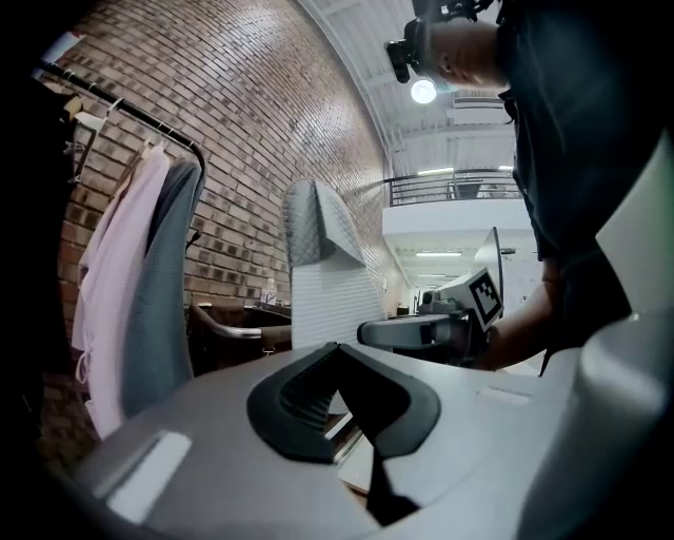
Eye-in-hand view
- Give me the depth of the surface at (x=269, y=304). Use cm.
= 69.9
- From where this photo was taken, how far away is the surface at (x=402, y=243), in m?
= 3.506
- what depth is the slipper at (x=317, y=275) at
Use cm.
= 16.7
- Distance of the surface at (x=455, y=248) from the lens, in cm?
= 329.8
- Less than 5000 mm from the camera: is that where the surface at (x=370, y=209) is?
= yes
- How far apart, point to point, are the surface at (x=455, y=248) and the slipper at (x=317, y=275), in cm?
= 428.0
